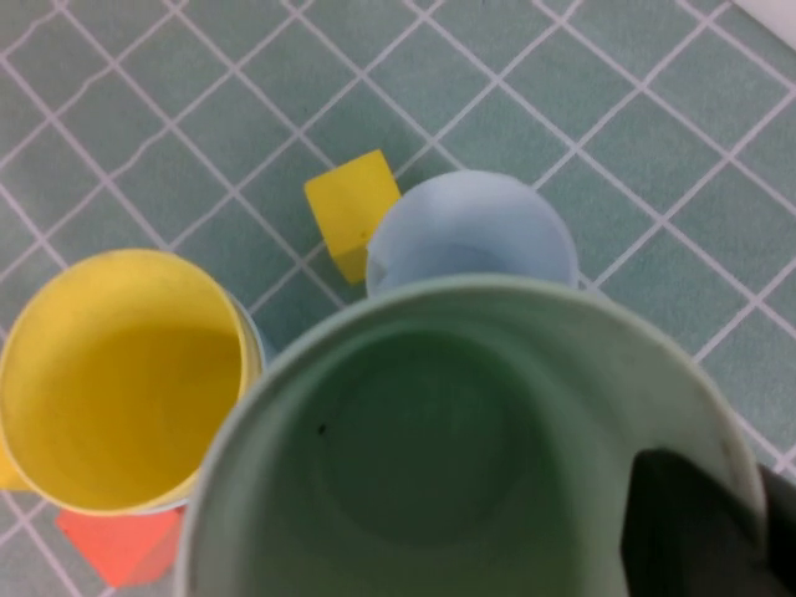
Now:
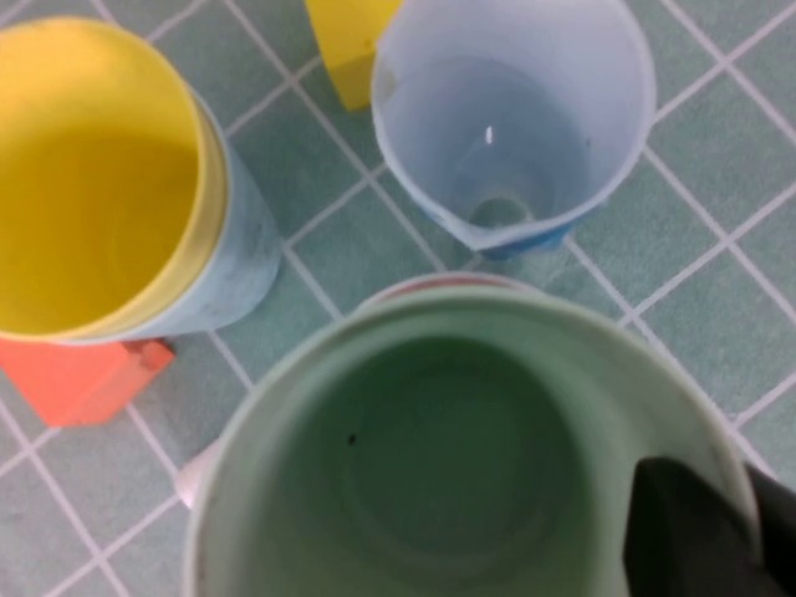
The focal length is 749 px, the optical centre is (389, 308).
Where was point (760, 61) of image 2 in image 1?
[691, 217]
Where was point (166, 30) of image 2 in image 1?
[194, 229]
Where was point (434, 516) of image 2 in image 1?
out of view
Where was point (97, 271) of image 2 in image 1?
[147, 442]
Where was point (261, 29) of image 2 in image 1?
[274, 223]
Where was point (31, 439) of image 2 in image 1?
[91, 596]
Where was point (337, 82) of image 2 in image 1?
[340, 265]
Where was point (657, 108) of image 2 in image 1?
[609, 263]
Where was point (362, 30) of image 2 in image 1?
[357, 225]
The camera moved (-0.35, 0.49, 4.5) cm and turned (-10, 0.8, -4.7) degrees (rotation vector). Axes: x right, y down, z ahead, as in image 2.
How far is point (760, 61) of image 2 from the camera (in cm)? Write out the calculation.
In image 1: (691, 217)
Lens distortion: small
With the camera's turn undone = (691, 217) rotated by (10, -0.8, 4.7) degrees = (701, 107)
Parallax in x = 701 - 760 = -59 px
Pixels from centre = 701 - 389 = 312 px
Depth = (focal length * move right - pixels from centre * move ahead) / parallax = (749 * (-0.35) - 312 * 4.5) / (-59) = (-262.15 - 1404) / (-59) = -1666.15 / (-59) = 28.2 cm
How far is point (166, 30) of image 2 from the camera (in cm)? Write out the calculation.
In image 1: (194, 229)
Lens distortion: small
With the camera's turn undone = (194, 229) rotated by (10, -0.8, 4.7) degrees = (188, 75)
Parallax in y = 75 - 30 = 45 px
Pixels from centre = 75 - 308 = -233 px
Depth = (focal length * move down - pixels from centre * move ahead) / parallax = (749 * 0.49 - (-233) * 4.5) / 45 = (367.01 - (-1048.5)) / 45 = 1415.51 / 45 = 31.5 cm
